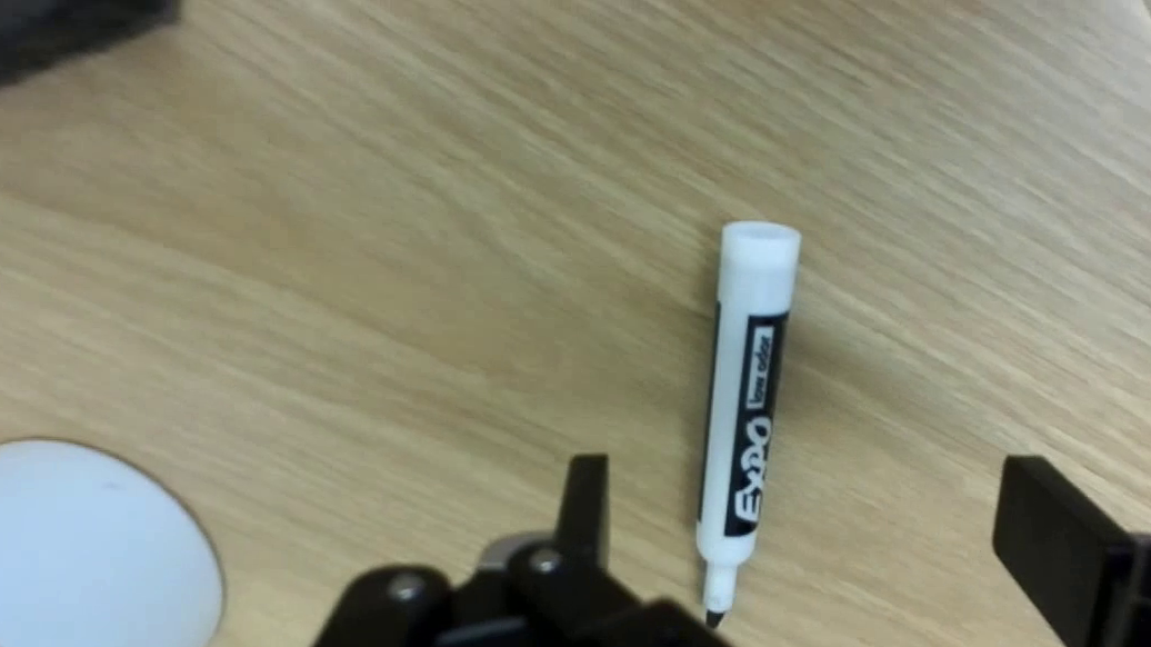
<question>The marker at 740,420 less wide than 40 mm? Return a boolean.</question>
<answer>true</answer>
<question>Range to the marker at 740,420 (millimeters)?</question>
<answer>The distance from the camera to the marker at 740,420 is 207 mm.</answer>
